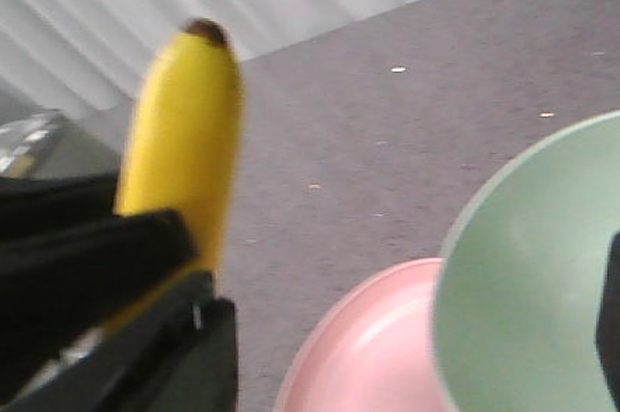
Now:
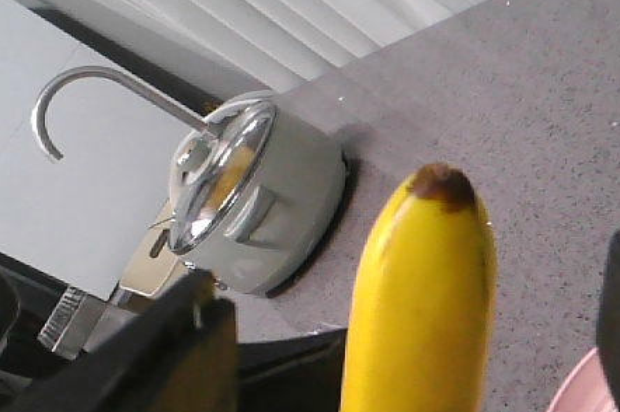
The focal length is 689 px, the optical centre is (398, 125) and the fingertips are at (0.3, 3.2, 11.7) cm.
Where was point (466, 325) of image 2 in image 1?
[217, 130]
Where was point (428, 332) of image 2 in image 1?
[189, 130]
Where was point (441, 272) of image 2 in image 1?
[201, 87]
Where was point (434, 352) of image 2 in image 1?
[193, 146]
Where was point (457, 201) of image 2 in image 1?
[216, 39]
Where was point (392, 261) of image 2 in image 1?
[167, 74]
